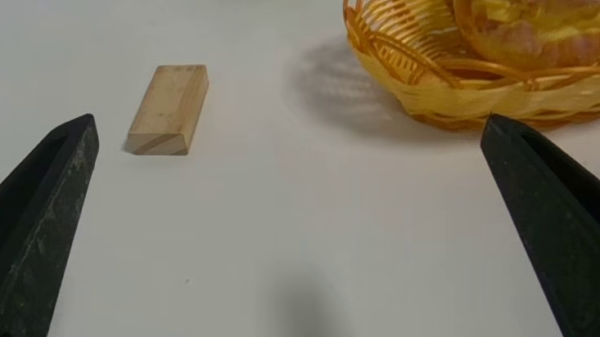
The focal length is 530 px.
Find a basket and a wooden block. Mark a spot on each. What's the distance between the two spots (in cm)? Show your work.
Basket: at (453, 87), depth: about 23.4 cm
Wooden block: at (161, 132), depth: about 27.0 cm
Gap across the image: about 13.7 cm
Depth gap = 27.0 - 23.4 = 3.6 cm
Total distance = sqrt(gap across the image^2 + depth gap^2) = sqrt(13.7^2 + 3.6^2) = 14.2 cm
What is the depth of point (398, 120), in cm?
27.9
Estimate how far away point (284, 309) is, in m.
0.21
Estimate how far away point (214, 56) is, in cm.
34.6
